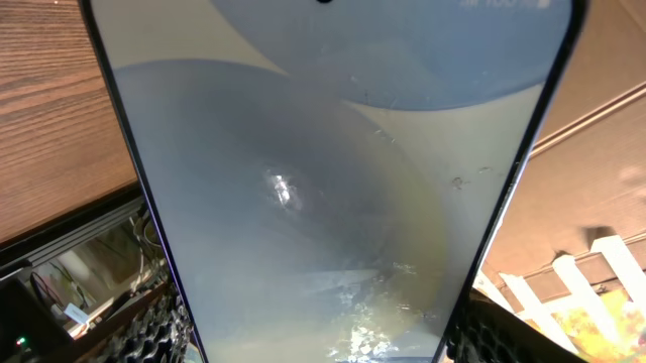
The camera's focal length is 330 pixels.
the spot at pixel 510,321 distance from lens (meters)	0.068
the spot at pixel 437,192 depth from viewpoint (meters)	0.066
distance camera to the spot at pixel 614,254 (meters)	0.805
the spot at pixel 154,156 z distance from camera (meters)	0.064
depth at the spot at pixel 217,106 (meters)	0.058
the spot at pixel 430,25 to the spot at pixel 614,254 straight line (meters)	1.051
